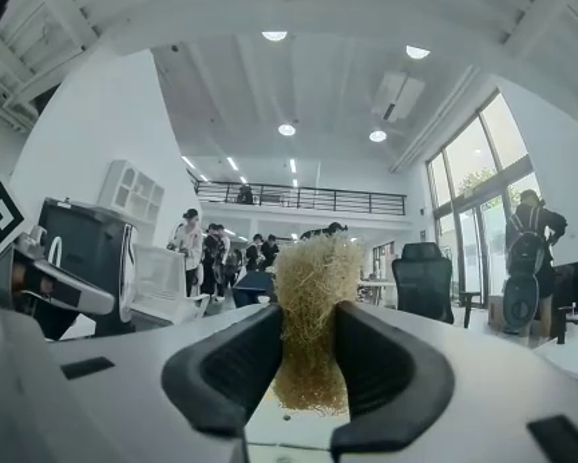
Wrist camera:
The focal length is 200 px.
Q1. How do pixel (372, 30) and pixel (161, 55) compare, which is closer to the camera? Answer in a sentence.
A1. That would be pixel (372, 30).

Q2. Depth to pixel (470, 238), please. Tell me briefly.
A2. Close to 365 centimeters.

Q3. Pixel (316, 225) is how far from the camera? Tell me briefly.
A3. Close to 630 centimeters.

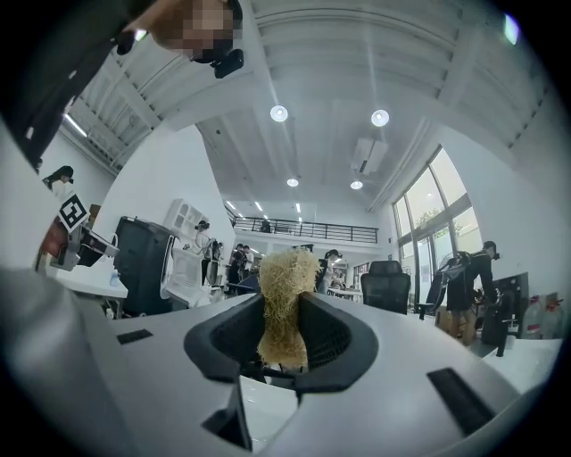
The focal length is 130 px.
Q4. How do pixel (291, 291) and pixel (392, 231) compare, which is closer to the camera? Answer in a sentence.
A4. That would be pixel (291, 291).

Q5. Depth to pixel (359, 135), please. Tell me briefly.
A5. Close to 362 centimeters.

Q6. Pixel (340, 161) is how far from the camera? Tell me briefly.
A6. Close to 475 centimeters.

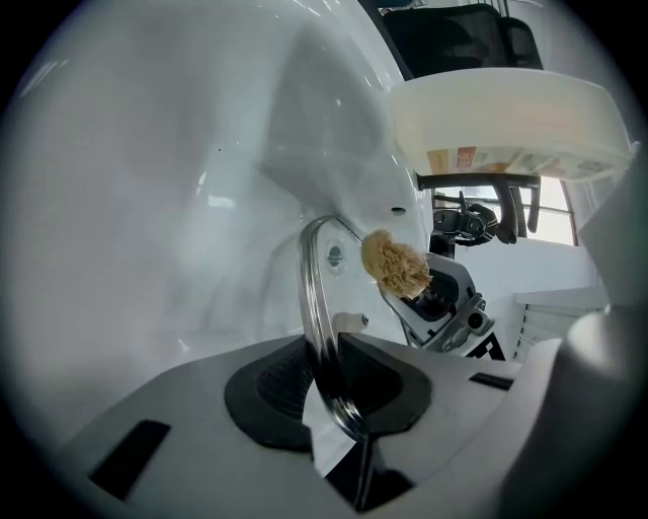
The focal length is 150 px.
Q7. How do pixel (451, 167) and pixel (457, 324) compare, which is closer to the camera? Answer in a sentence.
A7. That would be pixel (451, 167).

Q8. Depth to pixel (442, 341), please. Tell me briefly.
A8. Close to 14 centimeters.

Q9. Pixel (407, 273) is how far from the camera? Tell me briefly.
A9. Close to 12 centimeters.

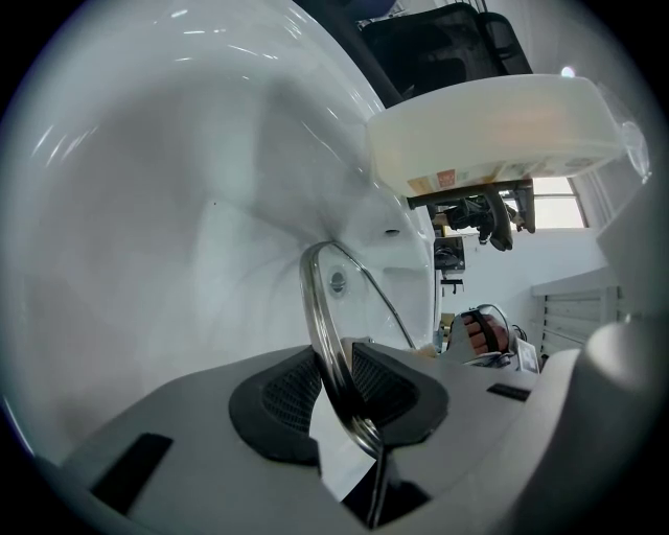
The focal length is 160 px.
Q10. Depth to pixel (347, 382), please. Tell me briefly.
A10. Close to 8 centimeters.

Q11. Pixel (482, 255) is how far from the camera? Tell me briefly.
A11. Close to 251 centimeters.

